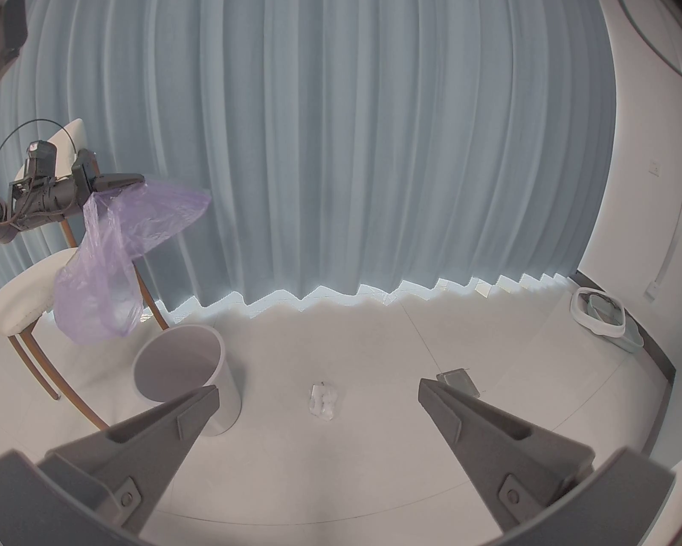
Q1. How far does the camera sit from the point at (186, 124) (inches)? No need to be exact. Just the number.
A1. 20

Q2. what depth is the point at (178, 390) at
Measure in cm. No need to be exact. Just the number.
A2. 46

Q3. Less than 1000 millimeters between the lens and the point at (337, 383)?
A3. Yes

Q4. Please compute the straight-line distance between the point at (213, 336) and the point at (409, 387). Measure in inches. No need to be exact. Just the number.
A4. 22

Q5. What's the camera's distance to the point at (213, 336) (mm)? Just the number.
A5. 461

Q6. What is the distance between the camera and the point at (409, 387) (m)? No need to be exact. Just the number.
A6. 0.59

